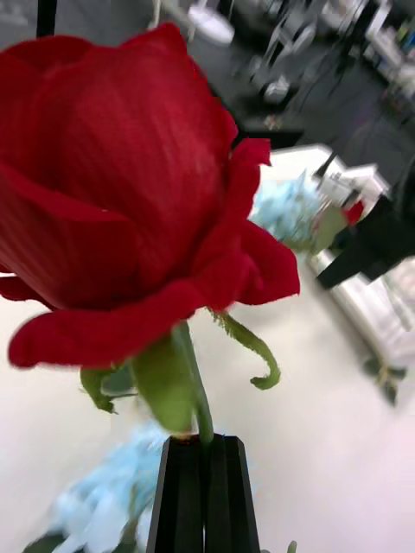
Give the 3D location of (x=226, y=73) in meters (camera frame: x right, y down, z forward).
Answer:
(0.141, -1.410, 2.334)

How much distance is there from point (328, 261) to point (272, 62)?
199.2 cm

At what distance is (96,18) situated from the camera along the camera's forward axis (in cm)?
232.3

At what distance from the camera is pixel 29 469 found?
317mm

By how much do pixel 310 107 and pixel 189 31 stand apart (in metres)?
1.256

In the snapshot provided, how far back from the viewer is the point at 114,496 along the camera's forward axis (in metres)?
0.296

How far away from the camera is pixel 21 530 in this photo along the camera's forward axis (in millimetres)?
294

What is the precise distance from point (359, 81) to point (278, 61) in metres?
2.997

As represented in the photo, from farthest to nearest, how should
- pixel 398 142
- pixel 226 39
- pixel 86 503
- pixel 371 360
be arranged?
pixel 398 142
pixel 226 39
pixel 371 360
pixel 86 503

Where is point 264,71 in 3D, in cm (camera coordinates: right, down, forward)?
(38.4, -133.3, 217.7)

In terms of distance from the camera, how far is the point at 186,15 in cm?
285.2

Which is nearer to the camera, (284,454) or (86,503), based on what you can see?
(86,503)

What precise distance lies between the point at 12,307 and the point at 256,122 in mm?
2129

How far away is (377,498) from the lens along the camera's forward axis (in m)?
0.473

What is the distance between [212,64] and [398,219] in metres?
2.920

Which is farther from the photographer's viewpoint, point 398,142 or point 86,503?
point 398,142

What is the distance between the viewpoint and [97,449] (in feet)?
1.150

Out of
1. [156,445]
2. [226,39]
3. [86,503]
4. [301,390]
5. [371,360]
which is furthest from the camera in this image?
[226,39]

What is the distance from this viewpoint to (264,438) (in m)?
0.442

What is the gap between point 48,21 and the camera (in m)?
1.388

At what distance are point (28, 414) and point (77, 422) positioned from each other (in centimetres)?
4.8

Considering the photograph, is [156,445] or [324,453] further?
[324,453]

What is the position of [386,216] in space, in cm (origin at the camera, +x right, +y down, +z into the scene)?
(18.5, -6.2, 34.5)
